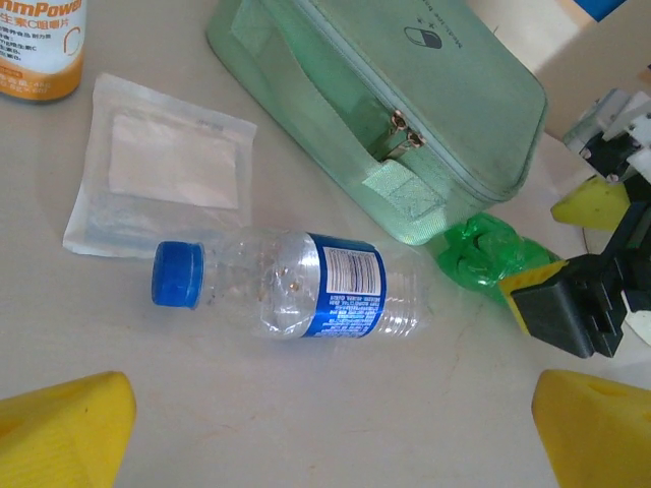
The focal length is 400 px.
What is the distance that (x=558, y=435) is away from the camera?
0.274 ft

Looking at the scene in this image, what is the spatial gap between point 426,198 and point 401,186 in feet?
0.064

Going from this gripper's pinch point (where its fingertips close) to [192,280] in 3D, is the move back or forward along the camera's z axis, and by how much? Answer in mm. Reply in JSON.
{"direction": "forward", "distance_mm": 83}

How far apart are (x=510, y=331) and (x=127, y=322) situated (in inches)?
12.00

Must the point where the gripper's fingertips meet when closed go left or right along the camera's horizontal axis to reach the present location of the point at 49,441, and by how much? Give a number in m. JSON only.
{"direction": "left", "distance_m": 0.049}

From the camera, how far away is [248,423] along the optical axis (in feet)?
0.671

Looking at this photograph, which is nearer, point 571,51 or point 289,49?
point 289,49

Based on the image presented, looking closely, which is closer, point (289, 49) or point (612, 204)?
point (289, 49)

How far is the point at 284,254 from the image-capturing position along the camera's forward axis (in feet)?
0.633

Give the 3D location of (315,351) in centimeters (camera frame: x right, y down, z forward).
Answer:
(-0.6, 6.5, 24.2)

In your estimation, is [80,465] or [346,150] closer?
[80,465]

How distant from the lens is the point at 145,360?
192 millimetres

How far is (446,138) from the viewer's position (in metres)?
0.249

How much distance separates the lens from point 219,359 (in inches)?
8.28

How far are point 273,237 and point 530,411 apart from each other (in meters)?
0.266

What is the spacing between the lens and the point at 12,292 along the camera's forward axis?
0.175 m

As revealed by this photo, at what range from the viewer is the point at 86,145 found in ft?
0.716

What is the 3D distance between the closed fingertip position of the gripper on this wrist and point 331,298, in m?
0.103

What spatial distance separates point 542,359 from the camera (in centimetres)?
35.8

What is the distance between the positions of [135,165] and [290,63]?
0.376 ft

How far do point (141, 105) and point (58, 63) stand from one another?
4.9 centimetres

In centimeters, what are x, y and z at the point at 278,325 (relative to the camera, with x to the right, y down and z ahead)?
(-2.2, 3.9, 18.8)

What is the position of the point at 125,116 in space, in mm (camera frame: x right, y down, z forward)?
(-118, -75, 234)

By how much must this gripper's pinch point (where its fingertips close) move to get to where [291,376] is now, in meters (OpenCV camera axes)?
(-0.021, 0.041, 0.134)

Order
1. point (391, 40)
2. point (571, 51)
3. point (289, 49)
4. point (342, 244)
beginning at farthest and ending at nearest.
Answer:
1. point (571, 51)
2. point (391, 40)
3. point (289, 49)
4. point (342, 244)

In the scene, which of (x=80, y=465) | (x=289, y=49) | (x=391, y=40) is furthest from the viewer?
(x=391, y=40)

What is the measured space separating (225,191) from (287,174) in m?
0.054
